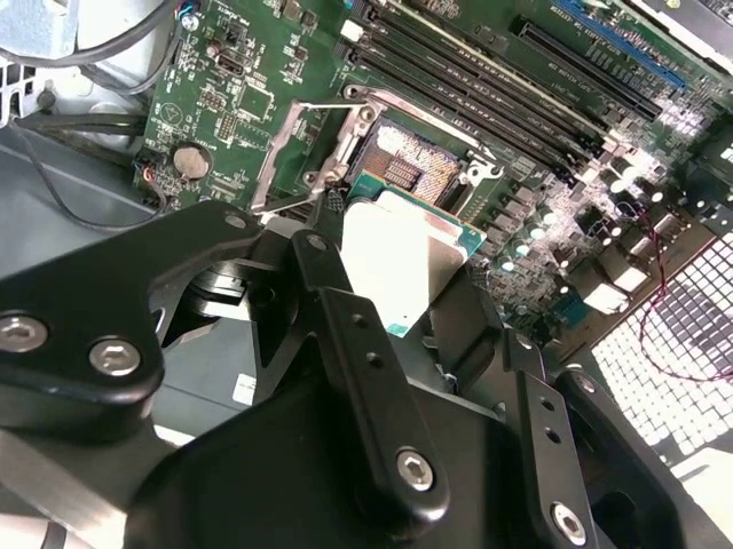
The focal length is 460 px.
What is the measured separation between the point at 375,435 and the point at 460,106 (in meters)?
0.214

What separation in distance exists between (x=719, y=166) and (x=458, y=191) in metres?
0.139

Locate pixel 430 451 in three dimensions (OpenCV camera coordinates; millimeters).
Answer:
(10, 27, 68)

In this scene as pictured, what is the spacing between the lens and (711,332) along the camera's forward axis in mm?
232

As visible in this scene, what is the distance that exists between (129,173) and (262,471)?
0.915 ft

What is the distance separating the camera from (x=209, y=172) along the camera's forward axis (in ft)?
0.894

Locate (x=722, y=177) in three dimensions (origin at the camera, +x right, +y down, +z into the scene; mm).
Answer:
(192, -50, 241)

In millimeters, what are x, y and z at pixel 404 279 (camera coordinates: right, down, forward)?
(13, 3, 153)

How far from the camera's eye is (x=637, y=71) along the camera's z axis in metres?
0.233

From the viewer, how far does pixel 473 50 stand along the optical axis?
20.9 centimetres

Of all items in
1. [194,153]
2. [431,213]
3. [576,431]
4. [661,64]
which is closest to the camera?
[576,431]

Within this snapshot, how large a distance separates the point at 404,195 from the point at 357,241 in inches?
0.83

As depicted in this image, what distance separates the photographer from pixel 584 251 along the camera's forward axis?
29.7 centimetres

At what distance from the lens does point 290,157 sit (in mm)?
266

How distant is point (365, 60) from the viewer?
0.749 feet

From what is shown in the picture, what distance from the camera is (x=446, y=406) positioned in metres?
0.091

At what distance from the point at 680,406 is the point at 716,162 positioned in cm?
13.3

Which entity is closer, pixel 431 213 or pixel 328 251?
pixel 328 251

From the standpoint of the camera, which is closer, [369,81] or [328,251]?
[328,251]

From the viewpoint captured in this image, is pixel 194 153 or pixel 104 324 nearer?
pixel 104 324

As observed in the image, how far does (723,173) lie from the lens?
0.789ft

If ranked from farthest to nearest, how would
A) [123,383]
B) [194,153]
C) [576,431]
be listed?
[194,153] → [576,431] → [123,383]

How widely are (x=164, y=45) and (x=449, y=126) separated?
0.522ft
